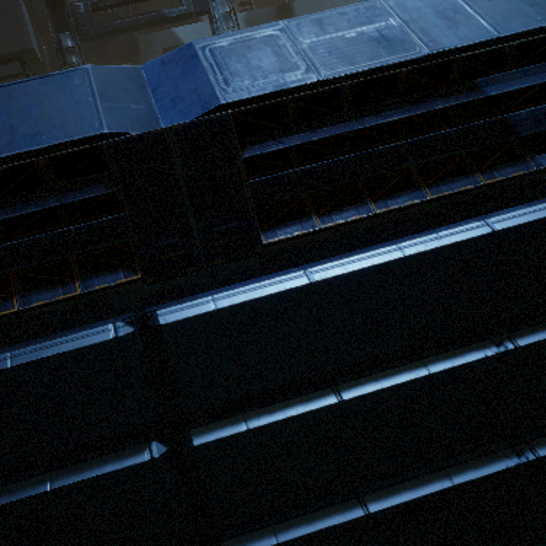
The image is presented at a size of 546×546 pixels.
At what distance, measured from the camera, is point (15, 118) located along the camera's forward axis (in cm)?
359

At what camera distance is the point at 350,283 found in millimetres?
3616

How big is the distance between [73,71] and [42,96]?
15.2 inches

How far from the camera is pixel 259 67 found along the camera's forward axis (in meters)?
4.08

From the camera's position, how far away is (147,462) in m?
3.25

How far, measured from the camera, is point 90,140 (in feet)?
11.6

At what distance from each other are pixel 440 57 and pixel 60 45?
38.5 feet

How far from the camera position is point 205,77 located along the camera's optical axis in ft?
13.1

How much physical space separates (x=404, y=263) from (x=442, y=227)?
0.73m

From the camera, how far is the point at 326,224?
4.01m

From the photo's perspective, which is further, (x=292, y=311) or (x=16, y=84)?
(x=16, y=84)

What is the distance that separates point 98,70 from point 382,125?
2574 mm

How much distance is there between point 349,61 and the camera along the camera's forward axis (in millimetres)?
4168

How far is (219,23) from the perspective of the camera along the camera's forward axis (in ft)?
44.4

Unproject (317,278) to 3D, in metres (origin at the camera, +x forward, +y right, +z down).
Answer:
(3.56, 0.30, 0.04)

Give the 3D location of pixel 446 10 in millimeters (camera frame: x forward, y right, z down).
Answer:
(4632, 1510, -2363)

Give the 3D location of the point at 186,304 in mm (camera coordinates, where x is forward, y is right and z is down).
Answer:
(3361, -654, 231)

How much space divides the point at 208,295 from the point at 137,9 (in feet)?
54.2

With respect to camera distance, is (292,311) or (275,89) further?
(275,89)

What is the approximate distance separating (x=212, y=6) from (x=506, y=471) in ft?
45.4

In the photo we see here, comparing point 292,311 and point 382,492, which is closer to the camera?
point 292,311
